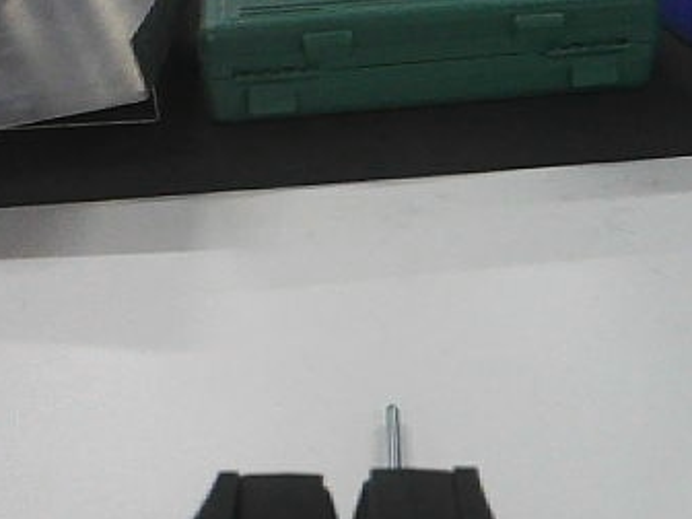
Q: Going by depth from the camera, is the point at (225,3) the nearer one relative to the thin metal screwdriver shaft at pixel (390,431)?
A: no
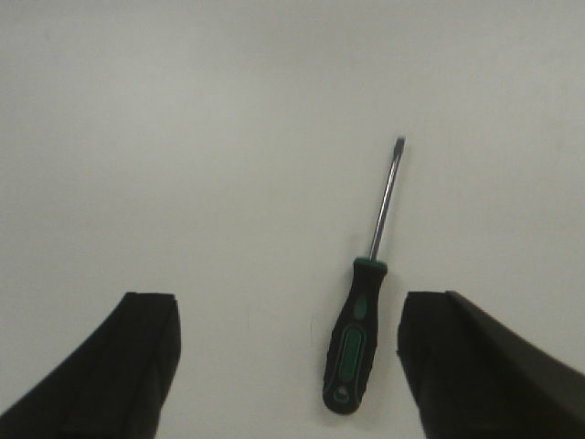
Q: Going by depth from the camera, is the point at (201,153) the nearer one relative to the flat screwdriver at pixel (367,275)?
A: no
